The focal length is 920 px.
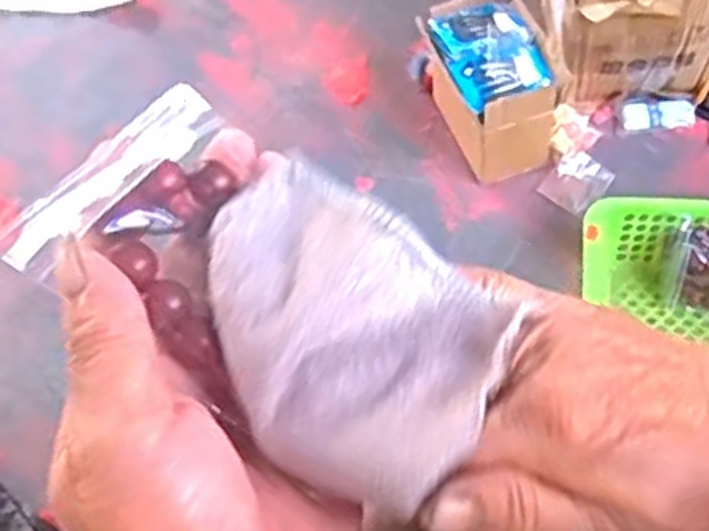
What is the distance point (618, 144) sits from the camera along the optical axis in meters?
0.959

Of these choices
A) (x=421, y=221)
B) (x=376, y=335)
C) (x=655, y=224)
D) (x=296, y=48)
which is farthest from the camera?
(x=296, y=48)

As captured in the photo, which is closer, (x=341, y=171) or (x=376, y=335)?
(x=376, y=335)

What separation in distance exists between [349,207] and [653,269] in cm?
65.4

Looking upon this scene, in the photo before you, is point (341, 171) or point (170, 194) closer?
point (170, 194)

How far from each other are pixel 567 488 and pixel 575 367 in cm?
3.4

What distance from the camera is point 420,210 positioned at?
97.7 cm

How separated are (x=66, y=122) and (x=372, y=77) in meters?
0.332

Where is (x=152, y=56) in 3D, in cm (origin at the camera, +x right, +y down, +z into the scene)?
(-21.6, -23.0, 109.1)

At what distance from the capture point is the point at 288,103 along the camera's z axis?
104.6 cm

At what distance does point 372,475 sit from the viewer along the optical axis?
0.238m

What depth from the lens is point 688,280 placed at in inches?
33.94

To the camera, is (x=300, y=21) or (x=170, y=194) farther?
(x=300, y=21)

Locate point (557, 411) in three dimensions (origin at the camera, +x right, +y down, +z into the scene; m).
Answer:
(0.055, 0.040, 0.246)

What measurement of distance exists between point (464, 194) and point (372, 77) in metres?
0.183

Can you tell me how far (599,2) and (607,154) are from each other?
0.608ft

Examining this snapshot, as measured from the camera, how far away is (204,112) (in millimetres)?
311

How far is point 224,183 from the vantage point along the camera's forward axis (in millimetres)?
299

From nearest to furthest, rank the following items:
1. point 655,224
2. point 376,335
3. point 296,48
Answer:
point 376,335
point 655,224
point 296,48

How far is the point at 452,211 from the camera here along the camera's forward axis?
961 millimetres

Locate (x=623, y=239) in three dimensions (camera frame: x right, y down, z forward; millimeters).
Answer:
(256, -26, 854)

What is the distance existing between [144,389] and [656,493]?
138 millimetres

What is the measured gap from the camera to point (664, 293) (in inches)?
34.04
